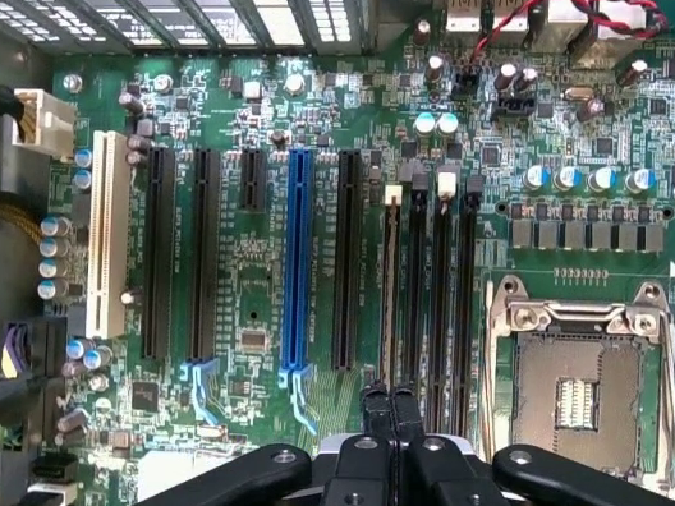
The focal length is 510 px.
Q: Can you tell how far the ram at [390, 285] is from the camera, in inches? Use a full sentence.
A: The ram at [390, 285] is at a depth of 8.2 inches.
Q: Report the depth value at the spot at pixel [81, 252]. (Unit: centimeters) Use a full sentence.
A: The spot at pixel [81, 252] is at a depth of 22.3 centimeters.
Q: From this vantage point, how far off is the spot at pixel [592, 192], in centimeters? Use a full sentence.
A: The depth of the spot at pixel [592, 192] is 20.3 centimeters.
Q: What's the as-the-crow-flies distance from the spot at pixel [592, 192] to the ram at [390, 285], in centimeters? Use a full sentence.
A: The distance from the spot at pixel [592, 192] to the ram at [390, 285] is 9.1 centimeters.
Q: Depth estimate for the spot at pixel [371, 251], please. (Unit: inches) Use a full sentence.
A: The z-distance from the camera to the spot at pixel [371, 251] is 8.3 inches.
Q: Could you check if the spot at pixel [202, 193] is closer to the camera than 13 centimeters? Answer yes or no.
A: No
